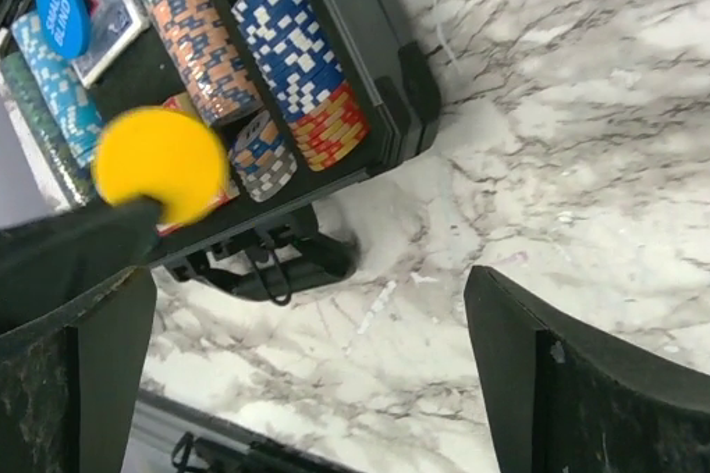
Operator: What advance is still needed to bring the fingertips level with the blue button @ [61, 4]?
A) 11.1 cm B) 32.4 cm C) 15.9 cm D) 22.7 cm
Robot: D)
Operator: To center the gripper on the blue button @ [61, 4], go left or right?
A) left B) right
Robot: A)
